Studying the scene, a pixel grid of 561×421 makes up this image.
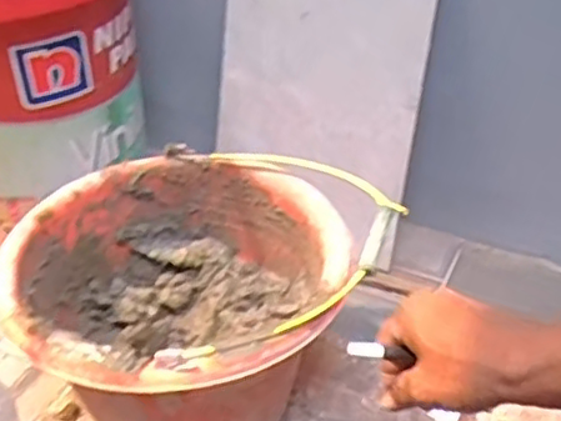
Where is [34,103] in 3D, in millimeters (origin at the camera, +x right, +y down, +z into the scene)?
(-257, -113, 785)

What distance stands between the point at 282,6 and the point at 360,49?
106mm

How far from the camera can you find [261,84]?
0.868 metres

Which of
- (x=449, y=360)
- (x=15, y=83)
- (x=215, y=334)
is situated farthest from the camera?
(x=15, y=83)

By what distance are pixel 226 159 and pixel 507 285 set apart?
1.310 ft

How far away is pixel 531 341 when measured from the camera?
1.393 ft

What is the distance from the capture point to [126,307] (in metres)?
0.715

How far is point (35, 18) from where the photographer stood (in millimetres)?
728

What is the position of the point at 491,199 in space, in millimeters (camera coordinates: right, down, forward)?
(241, -13, 832)

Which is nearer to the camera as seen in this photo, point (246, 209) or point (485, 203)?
point (246, 209)

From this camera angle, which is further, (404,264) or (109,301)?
(404,264)

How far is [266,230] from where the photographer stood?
733 mm

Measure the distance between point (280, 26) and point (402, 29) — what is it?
0.148m

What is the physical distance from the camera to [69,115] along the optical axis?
81.5 cm

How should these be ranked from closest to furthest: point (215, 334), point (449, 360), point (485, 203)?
point (449, 360) < point (215, 334) < point (485, 203)

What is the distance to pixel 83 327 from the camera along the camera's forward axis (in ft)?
2.353

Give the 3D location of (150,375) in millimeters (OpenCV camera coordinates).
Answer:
(-90, 114, 516)

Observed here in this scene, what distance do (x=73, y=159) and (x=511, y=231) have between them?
0.513 meters

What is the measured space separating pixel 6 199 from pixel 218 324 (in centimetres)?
32.3

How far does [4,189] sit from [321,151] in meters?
0.363

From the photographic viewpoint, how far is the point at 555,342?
1.362ft

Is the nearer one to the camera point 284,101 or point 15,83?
point 15,83

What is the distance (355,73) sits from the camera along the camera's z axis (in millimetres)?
827
